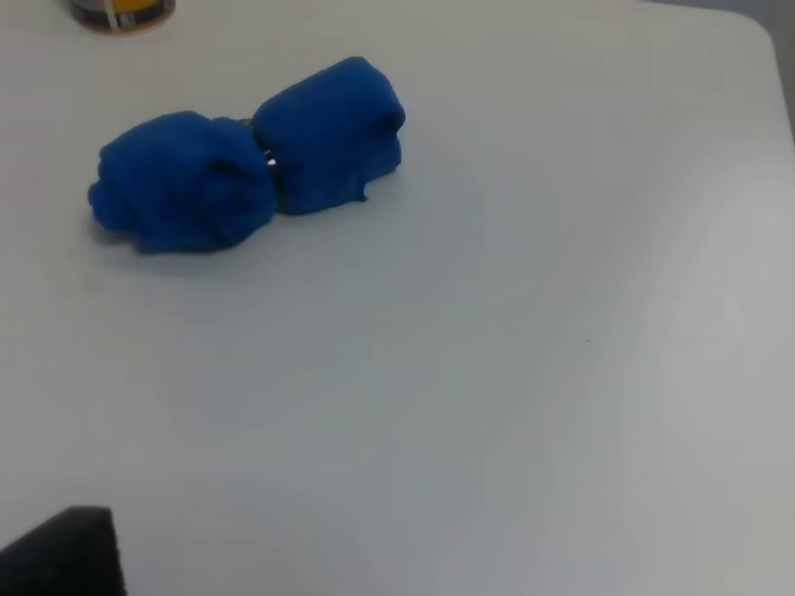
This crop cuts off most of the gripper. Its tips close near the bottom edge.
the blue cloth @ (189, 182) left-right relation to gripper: left
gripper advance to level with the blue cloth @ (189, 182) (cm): 32.9
